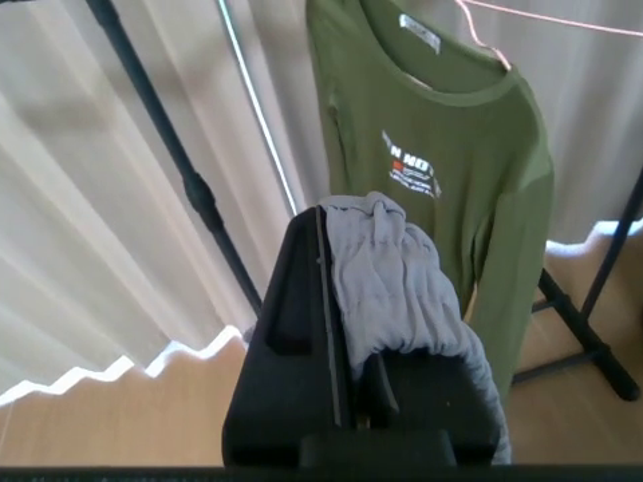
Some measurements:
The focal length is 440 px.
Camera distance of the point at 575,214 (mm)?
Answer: 1141 millimetres
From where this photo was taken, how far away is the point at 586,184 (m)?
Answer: 1.063 metres
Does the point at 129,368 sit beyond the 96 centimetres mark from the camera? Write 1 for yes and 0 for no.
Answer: 1
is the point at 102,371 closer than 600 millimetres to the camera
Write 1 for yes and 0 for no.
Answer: 0
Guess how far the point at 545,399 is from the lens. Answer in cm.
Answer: 109.5 centimetres
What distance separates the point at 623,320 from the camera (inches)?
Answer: 46.2 inches
